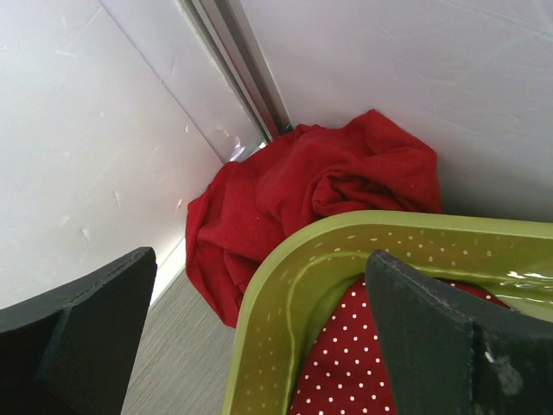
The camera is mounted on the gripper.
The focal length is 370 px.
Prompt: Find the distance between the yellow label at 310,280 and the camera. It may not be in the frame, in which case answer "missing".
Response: missing

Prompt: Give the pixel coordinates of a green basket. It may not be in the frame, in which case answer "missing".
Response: 283,294

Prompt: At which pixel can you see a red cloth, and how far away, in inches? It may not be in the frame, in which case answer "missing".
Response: 292,199, 11.4in

